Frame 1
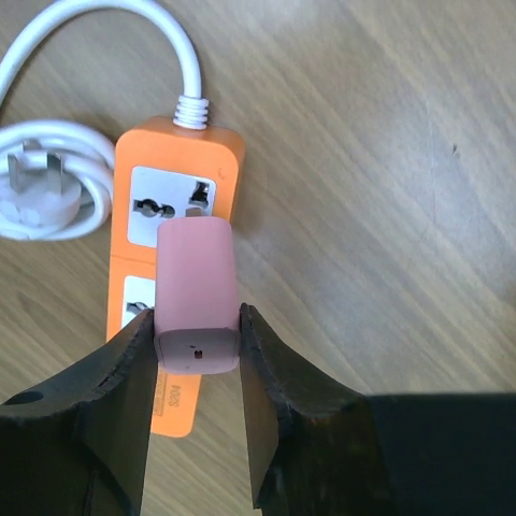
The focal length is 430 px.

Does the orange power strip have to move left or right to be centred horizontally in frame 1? right
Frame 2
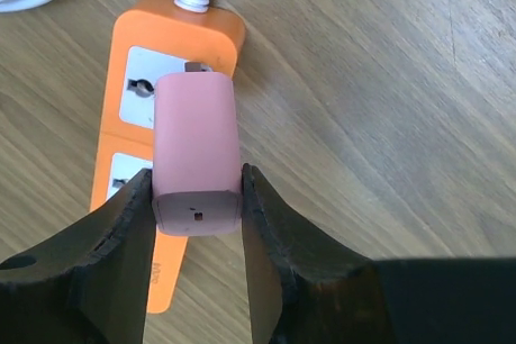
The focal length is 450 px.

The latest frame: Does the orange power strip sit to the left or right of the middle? left
